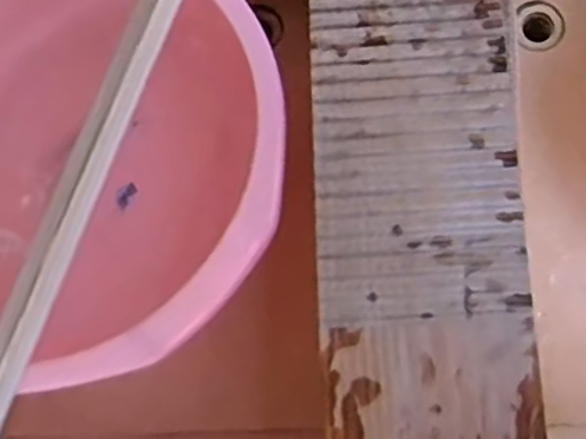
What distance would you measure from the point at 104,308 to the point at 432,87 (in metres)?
0.45

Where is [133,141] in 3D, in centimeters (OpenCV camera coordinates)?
(-16.4, -8.3, 84.1)

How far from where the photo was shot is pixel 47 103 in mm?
836

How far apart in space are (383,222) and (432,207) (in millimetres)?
41

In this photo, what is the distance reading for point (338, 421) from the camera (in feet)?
1.91

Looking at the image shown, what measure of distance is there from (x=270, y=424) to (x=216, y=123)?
0.31 metres

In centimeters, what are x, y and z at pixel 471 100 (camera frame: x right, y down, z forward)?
(14.4, -9.6, 60.5)

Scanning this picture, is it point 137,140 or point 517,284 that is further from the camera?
point 137,140

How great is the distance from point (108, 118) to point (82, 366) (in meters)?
0.19

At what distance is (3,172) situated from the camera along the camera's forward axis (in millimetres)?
812

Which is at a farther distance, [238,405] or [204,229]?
[204,229]

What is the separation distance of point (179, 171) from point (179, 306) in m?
0.24

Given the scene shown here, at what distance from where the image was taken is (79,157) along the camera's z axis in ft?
2.07

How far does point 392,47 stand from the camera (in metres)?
0.63

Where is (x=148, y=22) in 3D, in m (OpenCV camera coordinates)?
(-0.118, -0.163, 0.648)

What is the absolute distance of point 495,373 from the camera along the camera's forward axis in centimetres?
56.8

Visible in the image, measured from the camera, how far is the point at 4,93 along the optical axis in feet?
2.68

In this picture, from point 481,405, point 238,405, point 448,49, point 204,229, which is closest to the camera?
point 481,405

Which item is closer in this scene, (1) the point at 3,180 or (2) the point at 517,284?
(2) the point at 517,284

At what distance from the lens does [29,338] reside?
63.4 cm

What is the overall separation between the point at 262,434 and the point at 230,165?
280 millimetres

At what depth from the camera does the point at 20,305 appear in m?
0.62

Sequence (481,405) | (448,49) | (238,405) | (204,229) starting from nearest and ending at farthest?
1. (481,405)
2. (448,49)
3. (238,405)
4. (204,229)
